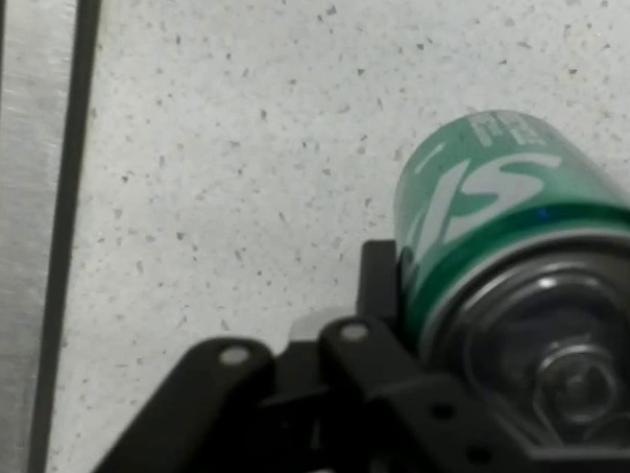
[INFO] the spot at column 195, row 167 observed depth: 27 cm
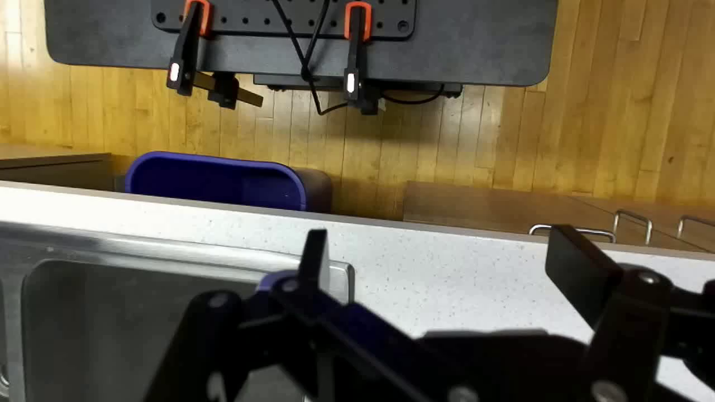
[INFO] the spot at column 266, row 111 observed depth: 128 cm
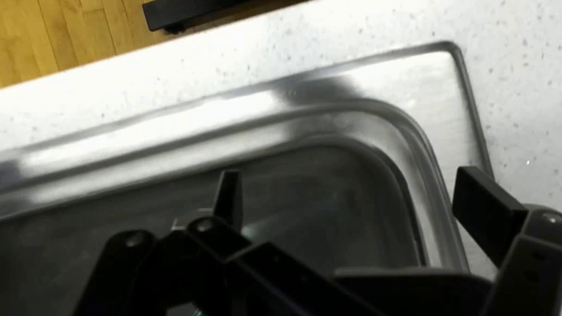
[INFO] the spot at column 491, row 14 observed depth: 23 cm
